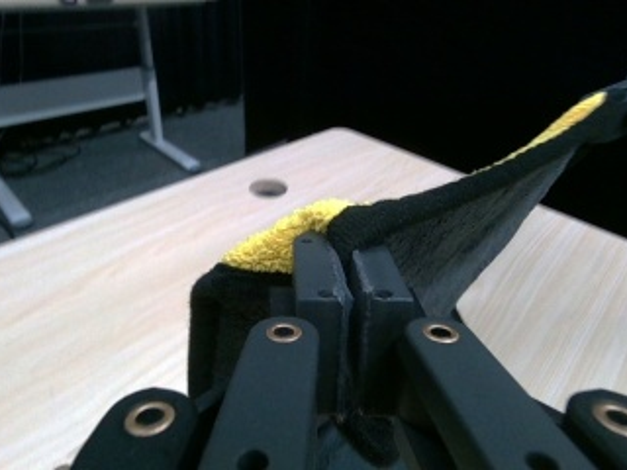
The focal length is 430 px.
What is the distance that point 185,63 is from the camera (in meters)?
2.551

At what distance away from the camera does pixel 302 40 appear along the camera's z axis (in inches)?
54.00

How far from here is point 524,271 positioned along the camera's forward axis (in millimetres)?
459

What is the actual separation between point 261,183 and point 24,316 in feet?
1.032

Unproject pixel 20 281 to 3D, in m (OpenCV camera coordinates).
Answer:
(-0.272, 0.043, 0.383)

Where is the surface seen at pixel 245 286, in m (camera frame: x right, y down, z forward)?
(-0.018, 0.014, 0.111)

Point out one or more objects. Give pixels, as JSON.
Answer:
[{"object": "cloth", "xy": [430, 230]}]

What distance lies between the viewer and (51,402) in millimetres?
288

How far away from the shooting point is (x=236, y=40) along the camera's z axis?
8.994ft

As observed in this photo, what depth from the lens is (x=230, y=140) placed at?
2.375m

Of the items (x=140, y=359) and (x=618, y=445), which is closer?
(x=618, y=445)

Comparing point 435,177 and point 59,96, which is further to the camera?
point 59,96

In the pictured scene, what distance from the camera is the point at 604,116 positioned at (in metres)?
0.237

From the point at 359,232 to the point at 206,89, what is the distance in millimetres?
2877

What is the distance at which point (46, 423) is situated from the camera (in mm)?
276

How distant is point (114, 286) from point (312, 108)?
3.973ft

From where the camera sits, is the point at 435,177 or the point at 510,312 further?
the point at 435,177
